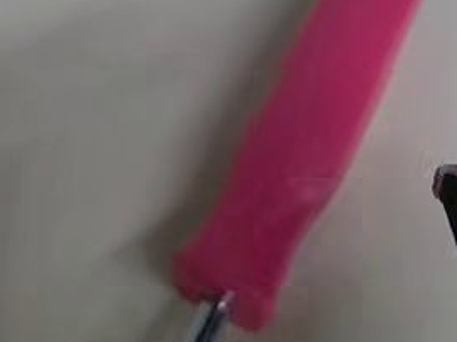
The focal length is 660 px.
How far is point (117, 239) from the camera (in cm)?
12.3
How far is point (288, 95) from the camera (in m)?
0.130
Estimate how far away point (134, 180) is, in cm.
13.1
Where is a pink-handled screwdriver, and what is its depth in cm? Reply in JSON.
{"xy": [302, 136], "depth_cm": 12.3}
